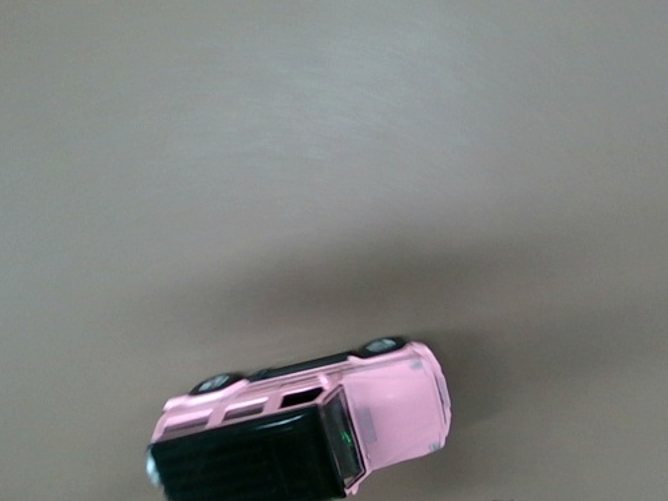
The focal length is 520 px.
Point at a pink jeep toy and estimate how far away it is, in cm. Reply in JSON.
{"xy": [284, 437], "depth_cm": 19.1}
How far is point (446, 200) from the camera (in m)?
0.218
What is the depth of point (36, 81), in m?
0.204
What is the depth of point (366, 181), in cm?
21.6
